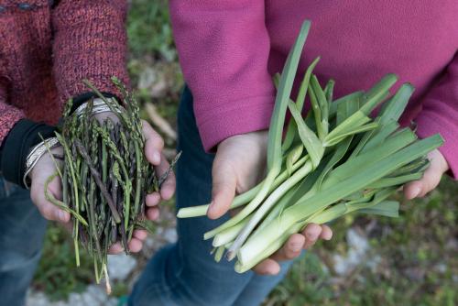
Length of the sweater cuff at pixel x=234, y=120 (longest side)?
(A) 58 millimeters
(B) 96 millimeters
=> B
What is the maximum extent of the silver bracelet at pixel x=38, y=156?
(A) 61 millimeters
(B) 126 millimeters
=> A
